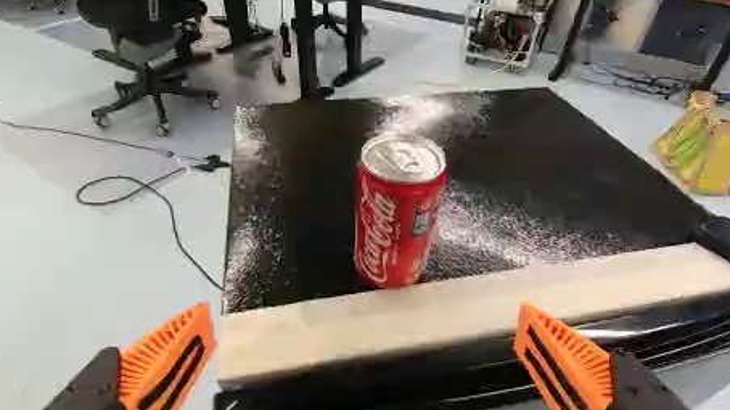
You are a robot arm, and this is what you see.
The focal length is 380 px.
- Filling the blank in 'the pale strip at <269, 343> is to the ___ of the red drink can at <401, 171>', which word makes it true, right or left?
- left
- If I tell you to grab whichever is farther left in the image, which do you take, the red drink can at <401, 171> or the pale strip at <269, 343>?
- the pale strip
